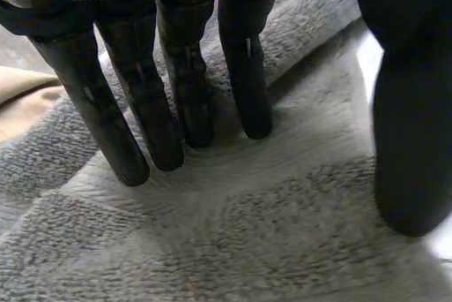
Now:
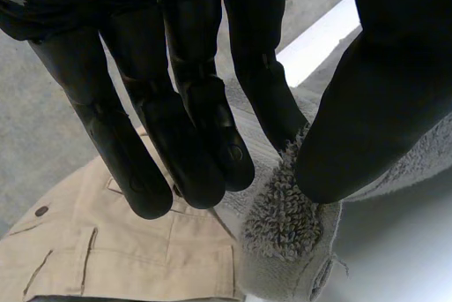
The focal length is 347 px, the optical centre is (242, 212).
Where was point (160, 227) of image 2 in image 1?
out of view
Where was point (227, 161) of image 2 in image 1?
moved
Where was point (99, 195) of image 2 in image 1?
out of view
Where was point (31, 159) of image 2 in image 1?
out of view
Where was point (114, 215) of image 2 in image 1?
out of view
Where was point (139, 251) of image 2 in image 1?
out of view
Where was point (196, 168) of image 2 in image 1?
moved
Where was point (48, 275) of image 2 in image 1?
out of view
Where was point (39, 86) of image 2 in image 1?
out of view
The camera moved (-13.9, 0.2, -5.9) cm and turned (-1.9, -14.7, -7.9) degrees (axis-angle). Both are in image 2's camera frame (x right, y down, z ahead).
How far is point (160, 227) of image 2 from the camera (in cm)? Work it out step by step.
Same point in image 1: out of view, so can't triangulate
Depth: about 31.8 cm
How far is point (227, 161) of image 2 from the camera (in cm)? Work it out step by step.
Same point in image 1: it moved, so can't triangulate
Depth: about 13.0 cm
